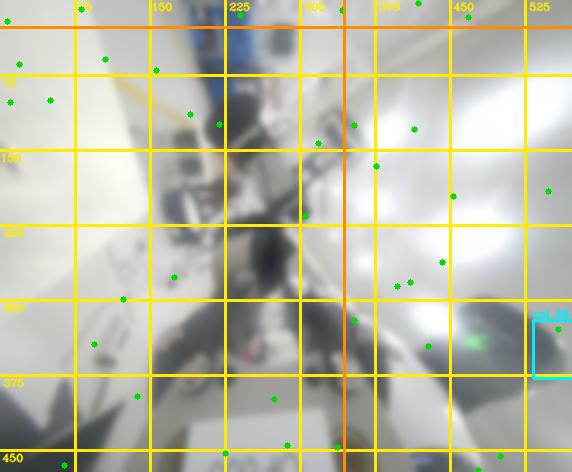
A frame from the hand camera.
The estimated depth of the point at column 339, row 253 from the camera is 6.29 m.
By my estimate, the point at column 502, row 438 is 3.12 m from the camera.
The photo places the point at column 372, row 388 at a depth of 0.06 m.
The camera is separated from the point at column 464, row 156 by 3.30 m.
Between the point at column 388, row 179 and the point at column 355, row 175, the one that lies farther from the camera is the point at column 355, row 175.
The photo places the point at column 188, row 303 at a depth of 2.84 m.
